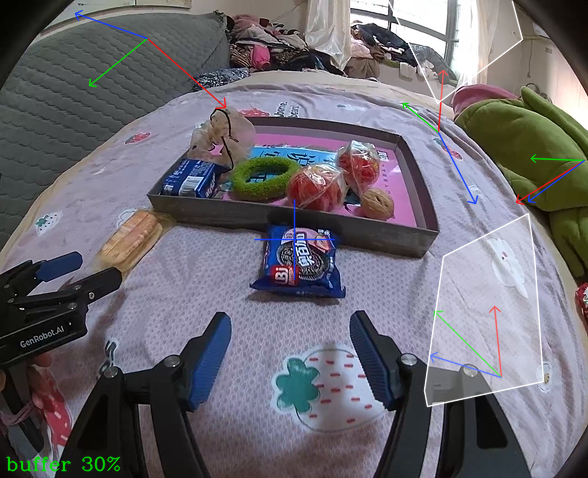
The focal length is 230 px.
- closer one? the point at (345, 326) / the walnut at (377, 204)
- The point at (345, 326)
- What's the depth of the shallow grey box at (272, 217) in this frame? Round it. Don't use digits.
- Nineteen centimetres
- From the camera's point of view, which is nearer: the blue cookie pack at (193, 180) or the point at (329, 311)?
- The point at (329, 311)
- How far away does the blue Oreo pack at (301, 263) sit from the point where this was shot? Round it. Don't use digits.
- Sixteen centimetres
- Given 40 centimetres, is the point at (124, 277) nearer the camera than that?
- Yes
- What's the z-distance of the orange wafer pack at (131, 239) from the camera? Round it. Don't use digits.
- Eighteen centimetres
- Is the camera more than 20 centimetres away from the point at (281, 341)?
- No
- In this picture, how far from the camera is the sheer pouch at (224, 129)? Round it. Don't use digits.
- Twenty-four centimetres
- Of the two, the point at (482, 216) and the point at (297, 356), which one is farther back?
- The point at (482, 216)
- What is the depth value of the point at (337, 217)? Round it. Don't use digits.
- Eighteen centimetres
